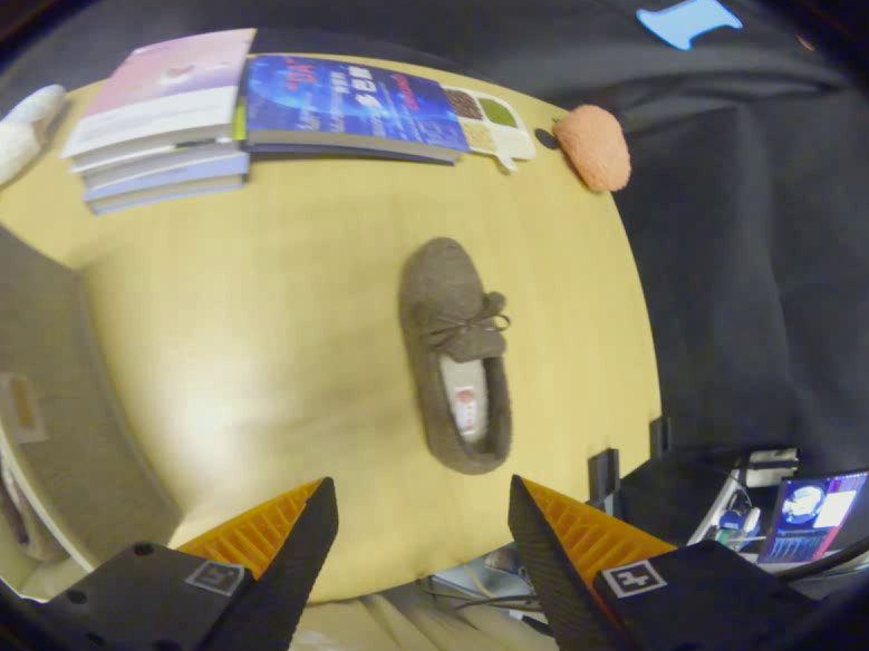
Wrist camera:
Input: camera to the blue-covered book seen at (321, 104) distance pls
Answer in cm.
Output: around 28 cm
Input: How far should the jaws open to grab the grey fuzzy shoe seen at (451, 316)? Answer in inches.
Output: around 3 in
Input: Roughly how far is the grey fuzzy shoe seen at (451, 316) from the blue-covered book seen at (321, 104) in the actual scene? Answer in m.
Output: around 0.29 m
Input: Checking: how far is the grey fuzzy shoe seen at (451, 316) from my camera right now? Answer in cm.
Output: around 30 cm
